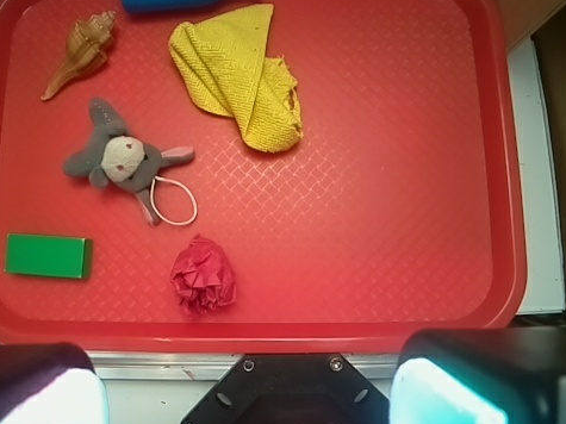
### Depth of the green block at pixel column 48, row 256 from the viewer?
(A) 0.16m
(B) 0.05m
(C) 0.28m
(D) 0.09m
C

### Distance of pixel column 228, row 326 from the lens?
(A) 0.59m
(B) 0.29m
B

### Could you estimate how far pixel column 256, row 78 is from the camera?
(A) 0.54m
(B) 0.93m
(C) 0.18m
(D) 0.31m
D

